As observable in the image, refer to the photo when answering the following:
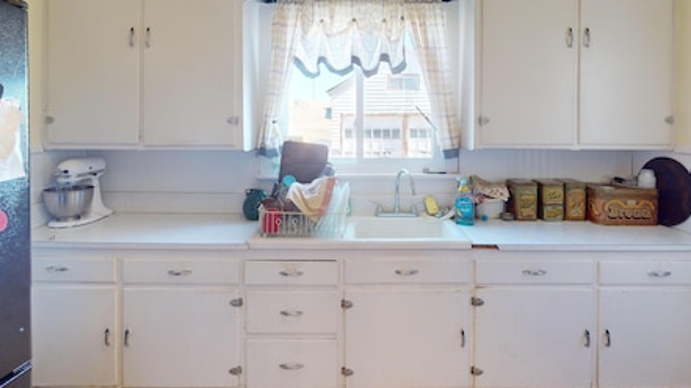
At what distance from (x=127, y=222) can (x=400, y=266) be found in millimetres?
1526

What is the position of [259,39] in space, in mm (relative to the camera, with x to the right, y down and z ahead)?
(-509, -918, 2782)

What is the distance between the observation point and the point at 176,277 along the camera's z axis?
2237 millimetres

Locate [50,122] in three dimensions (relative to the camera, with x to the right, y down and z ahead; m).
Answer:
(-1.56, -0.38, 2.53)

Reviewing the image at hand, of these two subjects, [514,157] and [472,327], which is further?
[514,157]

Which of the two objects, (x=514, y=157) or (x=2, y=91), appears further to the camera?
(x=514, y=157)

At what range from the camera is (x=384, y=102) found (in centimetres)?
287

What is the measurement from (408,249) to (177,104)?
1437mm

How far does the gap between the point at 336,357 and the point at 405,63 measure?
5.53 ft

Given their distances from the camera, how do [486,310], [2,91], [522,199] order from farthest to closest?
[522,199], [486,310], [2,91]

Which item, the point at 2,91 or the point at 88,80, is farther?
the point at 88,80

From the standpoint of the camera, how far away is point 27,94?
3.92 feet

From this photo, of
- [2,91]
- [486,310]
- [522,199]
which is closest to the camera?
[2,91]

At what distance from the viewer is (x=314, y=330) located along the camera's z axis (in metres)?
2.23

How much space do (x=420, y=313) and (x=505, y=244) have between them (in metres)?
0.51

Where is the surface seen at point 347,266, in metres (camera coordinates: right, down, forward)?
(0.01, 0.34, 2.21)

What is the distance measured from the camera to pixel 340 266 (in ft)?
7.26

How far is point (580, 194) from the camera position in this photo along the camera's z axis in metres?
2.65

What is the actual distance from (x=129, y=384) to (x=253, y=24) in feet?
6.51

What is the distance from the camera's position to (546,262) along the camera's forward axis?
219 cm

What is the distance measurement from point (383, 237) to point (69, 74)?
1895 millimetres

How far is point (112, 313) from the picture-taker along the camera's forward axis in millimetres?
2256

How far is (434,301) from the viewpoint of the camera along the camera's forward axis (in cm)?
221
